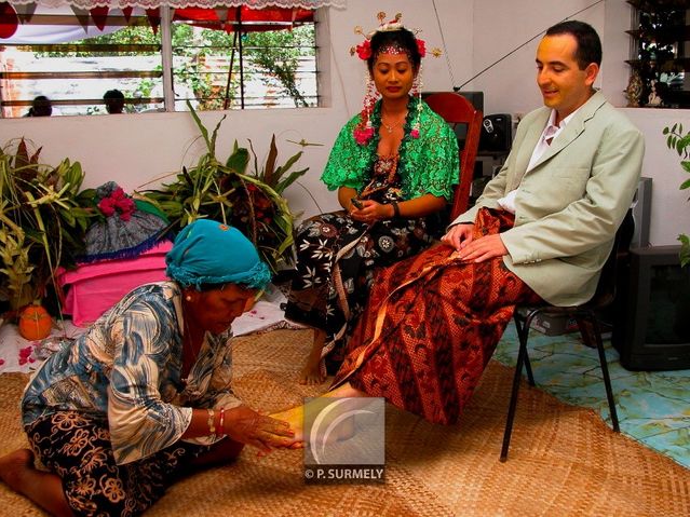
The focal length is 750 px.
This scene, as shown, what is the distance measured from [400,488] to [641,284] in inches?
52.1

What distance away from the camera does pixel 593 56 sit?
2378mm

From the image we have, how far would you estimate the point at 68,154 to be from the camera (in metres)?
3.99

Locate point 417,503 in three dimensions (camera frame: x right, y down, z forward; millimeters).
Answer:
(204, 693, 2123)

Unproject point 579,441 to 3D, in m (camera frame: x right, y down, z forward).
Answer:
(0.77, 0.60, 2.46)

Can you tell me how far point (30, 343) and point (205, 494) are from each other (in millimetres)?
1698

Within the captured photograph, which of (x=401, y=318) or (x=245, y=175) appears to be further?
(x=245, y=175)

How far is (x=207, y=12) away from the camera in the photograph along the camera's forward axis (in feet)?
14.2

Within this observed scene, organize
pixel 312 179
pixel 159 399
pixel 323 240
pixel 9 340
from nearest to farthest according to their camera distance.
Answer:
pixel 159 399 → pixel 323 240 → pixel 9 340 → pixel 312 179

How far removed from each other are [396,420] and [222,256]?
1.11 m

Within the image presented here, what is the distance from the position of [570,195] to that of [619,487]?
2.94 feet

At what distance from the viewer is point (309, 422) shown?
2.14 metres

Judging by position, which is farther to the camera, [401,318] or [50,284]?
[50,284]

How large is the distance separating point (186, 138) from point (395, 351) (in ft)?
7.90

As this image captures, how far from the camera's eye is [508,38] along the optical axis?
4.26 meters

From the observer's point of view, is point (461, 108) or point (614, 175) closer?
point (614, 175)

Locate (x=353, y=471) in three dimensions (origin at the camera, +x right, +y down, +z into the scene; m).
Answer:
(0.03, 0.63, 2.23)

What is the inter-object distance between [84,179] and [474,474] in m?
2.74

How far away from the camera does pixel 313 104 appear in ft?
15.1

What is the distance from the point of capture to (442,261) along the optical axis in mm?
2416

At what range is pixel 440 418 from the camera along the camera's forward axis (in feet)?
7.47

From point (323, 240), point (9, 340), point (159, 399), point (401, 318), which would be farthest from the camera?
point (9, 340)

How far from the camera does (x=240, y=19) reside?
4398mm
